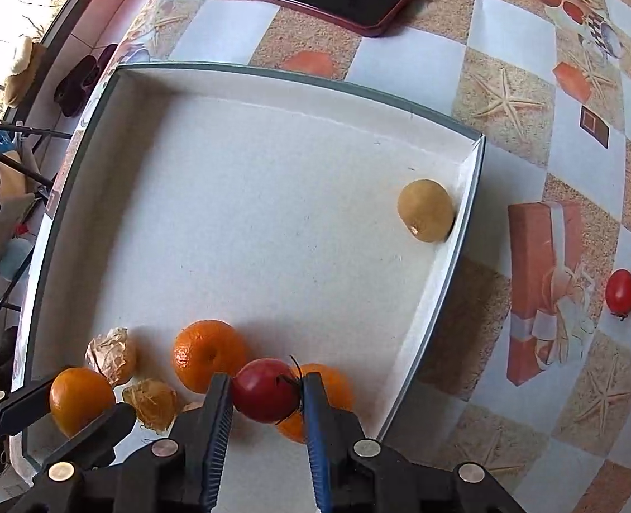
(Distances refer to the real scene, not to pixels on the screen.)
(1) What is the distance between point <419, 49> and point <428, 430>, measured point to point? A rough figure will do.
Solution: 207 mm
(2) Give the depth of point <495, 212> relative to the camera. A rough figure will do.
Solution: 156 mm
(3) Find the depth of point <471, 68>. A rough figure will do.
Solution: 164 mm
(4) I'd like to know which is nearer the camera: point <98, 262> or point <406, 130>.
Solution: Point <406, 130>
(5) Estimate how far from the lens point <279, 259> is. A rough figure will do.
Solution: 166 mm
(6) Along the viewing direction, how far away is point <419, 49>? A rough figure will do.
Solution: 170 mm
